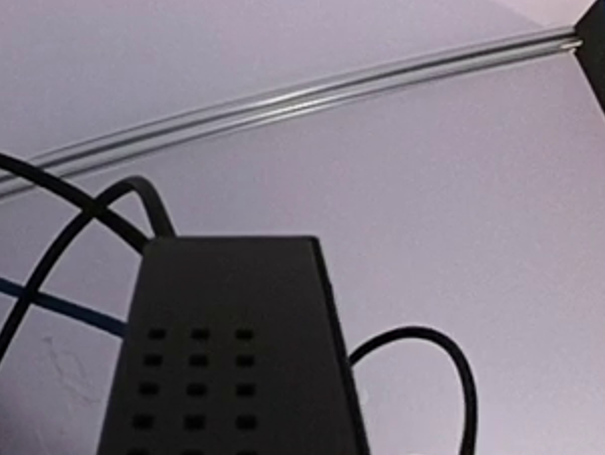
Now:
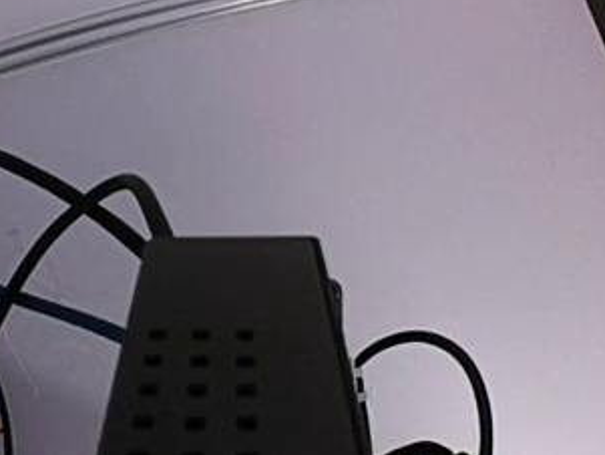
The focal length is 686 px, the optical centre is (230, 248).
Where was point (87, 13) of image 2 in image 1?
[115, 129]
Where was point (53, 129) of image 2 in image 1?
[84, 242]
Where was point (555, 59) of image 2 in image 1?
[567, 153]
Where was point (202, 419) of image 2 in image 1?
on the gripper
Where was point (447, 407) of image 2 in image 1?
out of view
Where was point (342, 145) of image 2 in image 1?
[363, 251]
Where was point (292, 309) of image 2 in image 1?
on the gripper
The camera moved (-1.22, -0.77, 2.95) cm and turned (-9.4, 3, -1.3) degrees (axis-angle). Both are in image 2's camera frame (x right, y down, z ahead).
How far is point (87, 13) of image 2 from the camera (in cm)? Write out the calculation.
Same point in image 1: (115, 129)
Lens distortion: too large to triangulate
Depth by eye ≈ 77.3 cm
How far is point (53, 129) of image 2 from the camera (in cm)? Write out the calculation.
Same point in image 1: (84, 242)
Lens distortion: too large to triangulate
Depth by eye ≈ 78.0 cm
